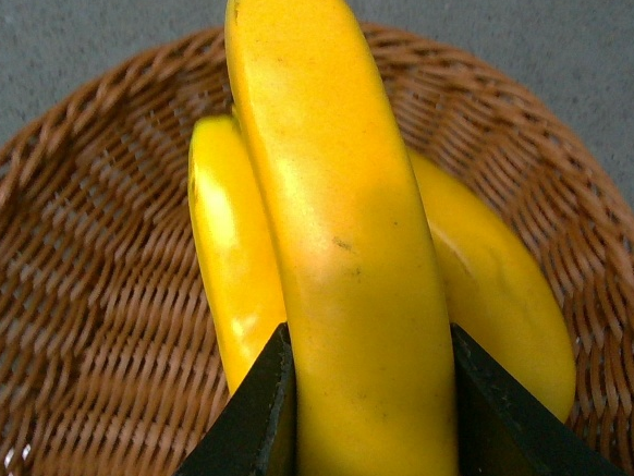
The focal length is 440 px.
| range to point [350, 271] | 3.1 in |
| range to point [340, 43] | 3.6 in |
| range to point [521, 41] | 11.1 in |
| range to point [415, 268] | 3.2 in |
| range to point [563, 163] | 6.6 in |
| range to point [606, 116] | 10.2 in |
